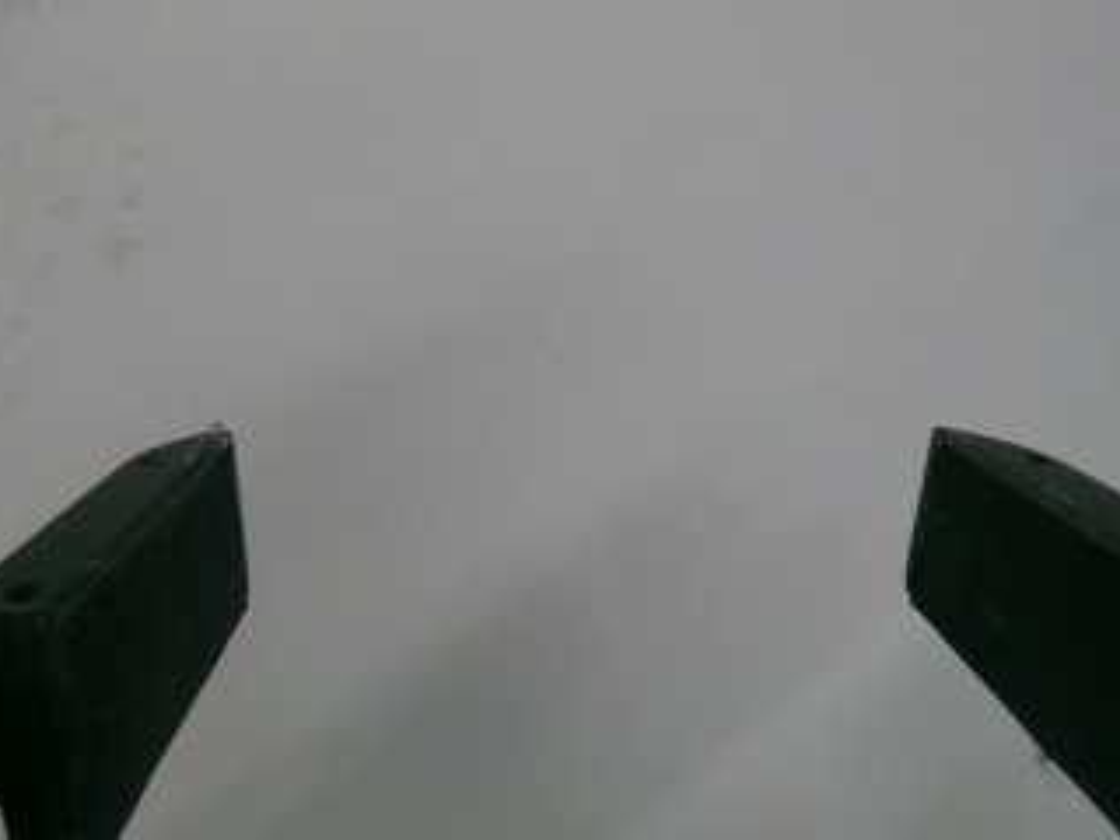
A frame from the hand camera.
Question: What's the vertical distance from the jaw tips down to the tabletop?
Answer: 4.8cm

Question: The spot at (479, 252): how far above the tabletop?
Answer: 0.0cm

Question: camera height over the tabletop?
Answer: 14.7cm

